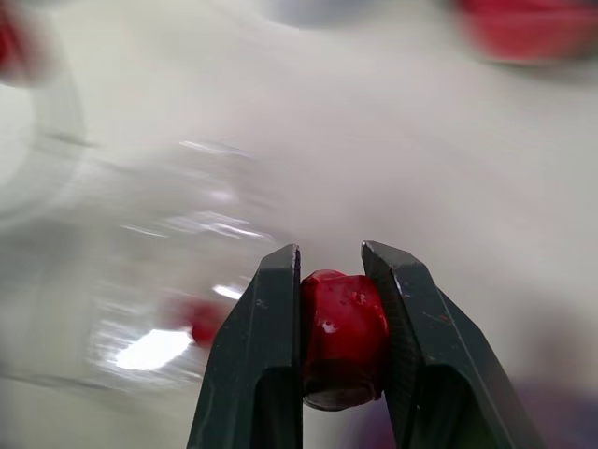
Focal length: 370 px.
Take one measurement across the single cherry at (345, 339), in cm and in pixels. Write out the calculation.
Physical span ≈ 2.8 cm
Edge pixels: (345, 274), (346, 408)
Span in the image = √((346 − 345)² + (408 − 274)²) = 134 px
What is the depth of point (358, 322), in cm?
7.1
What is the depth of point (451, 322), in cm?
6.3
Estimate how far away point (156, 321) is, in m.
0.274
